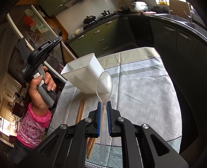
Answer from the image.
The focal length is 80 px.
camera-to-clothed table located at (142, 90) distance = 25.6 centimetres.
more distant: the spot at pixel (70, 122) or the white utensil holder located at (82, 72) = The spot at pixel (70, 122).
depth at the spot at pixel (153, 118) = 19.0 centimetres.
the spot at pixel (148, 47) depth estimate = 36.1 centimetres.
the white utensil holder located at (82, 72)–the spot at pixel (153, 118) distance = 25.2 centimetres.
closest between the spot at pixel (82, 96) and the spot at pixel (142, 127) = The spot at pixel (142, 127).
the spot at pixel (47, 103) distance from viewpoint = 17.8 centimetres.
distance camera to the spot at pixel (80, 29) = 145.5 centimetres.
